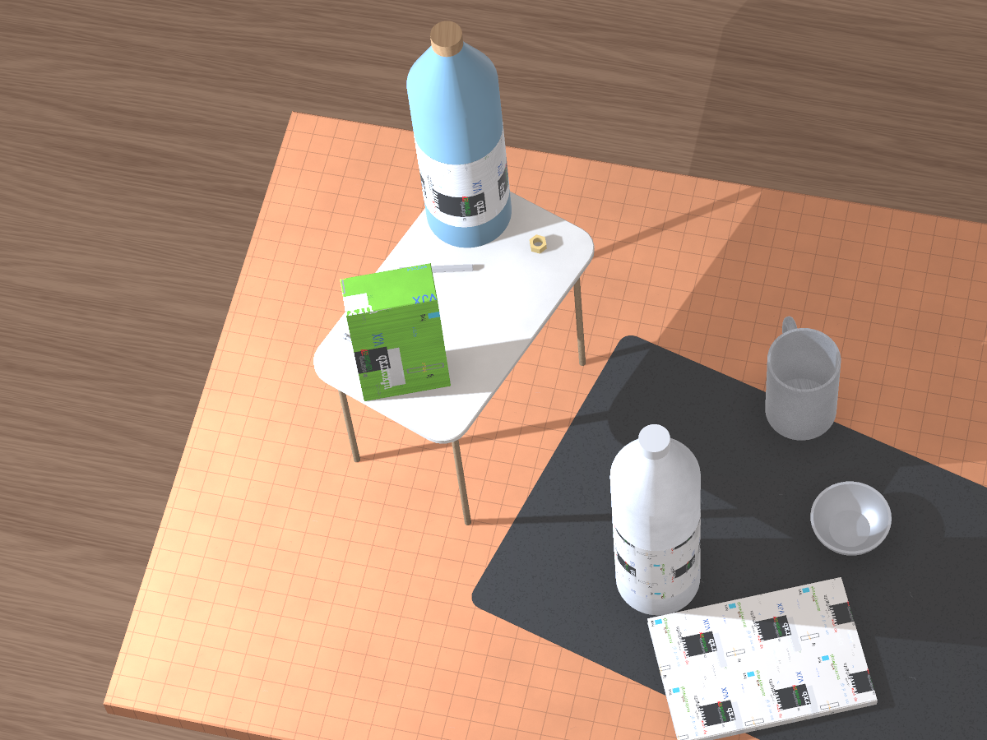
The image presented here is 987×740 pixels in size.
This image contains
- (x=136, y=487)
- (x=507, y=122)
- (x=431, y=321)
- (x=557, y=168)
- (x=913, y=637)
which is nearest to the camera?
(x=431, y=321)

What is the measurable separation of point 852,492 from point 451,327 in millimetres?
467

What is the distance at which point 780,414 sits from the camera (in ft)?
9.963

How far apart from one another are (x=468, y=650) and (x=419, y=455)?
235 millimetres

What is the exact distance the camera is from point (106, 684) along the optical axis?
3875 mm

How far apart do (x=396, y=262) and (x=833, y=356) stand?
47.1cm

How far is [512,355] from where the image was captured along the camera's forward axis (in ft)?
9.438

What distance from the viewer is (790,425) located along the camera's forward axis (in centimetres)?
304.5

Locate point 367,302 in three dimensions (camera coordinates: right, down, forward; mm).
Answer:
(-119, -63, 2718)

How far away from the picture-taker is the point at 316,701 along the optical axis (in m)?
2.959

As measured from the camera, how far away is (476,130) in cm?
276.4

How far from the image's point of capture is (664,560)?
2866 millimetres

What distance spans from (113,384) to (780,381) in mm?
1398

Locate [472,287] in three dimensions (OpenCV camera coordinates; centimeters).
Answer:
(-2.1, -8.4, 291.8)

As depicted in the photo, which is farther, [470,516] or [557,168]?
[557,168]

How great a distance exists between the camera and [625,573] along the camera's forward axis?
9.602ft
